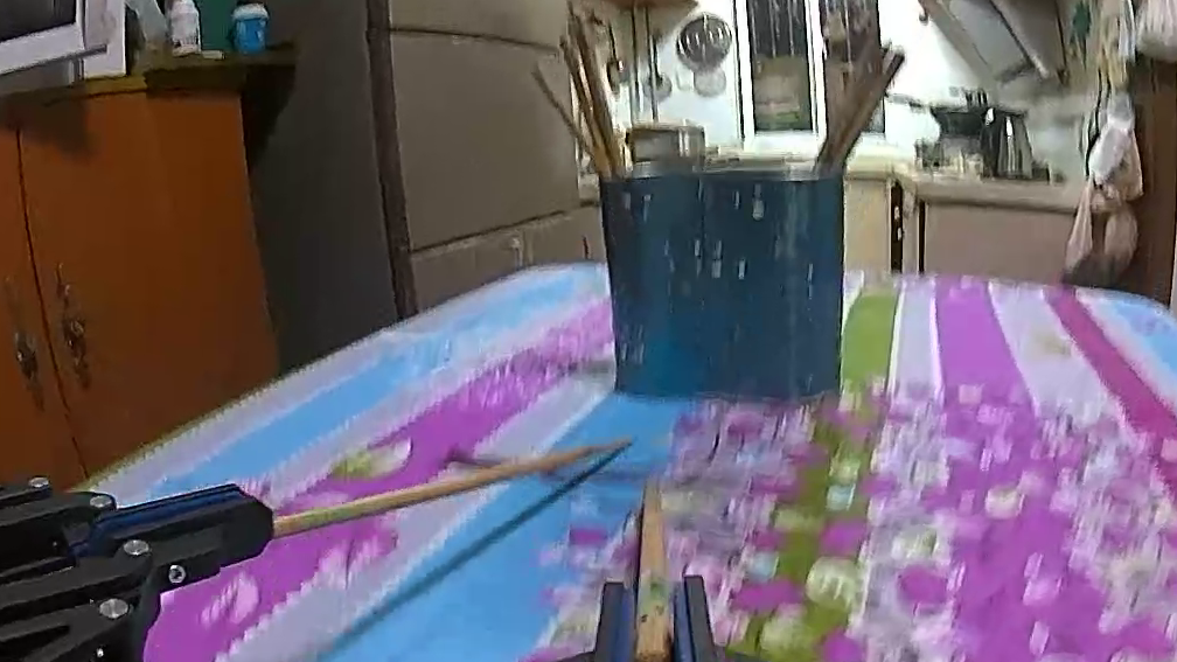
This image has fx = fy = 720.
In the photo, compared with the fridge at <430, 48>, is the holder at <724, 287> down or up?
down
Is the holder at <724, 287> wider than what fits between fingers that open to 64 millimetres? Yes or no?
yes
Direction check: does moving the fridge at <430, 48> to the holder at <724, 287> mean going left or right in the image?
right
